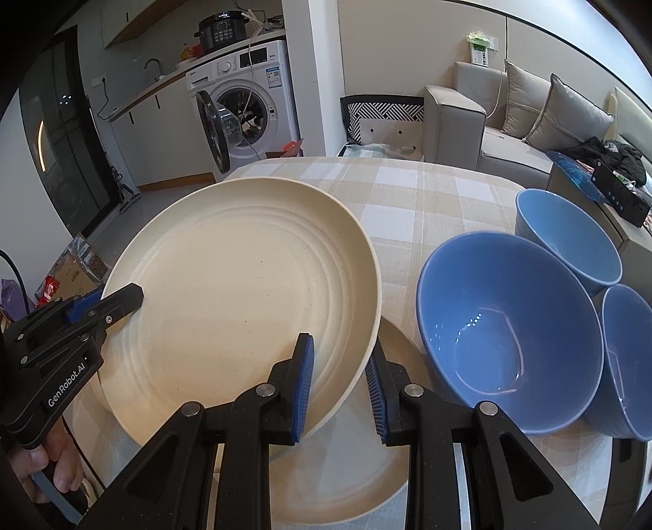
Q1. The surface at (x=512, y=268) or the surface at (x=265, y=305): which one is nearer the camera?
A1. The surface at (x=265, y=305)

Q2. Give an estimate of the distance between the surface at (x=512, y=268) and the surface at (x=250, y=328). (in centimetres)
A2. Around 22.1 cm

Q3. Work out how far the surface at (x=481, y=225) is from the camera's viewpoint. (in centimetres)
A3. Around 32.4 cm

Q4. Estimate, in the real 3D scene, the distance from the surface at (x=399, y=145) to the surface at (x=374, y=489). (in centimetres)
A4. Around 175.8 cm

